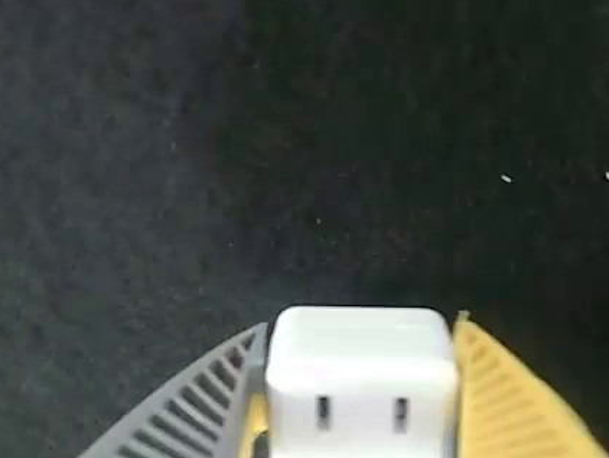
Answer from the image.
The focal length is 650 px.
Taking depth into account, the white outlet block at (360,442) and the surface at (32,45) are 10.2cm apart.
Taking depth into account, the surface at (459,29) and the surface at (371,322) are 5.8cm apart.
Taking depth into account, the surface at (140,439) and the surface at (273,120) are 6.7cm apart.
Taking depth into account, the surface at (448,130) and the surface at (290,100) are 3.2cm apart.
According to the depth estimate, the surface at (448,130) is 12.9cm from the camera.
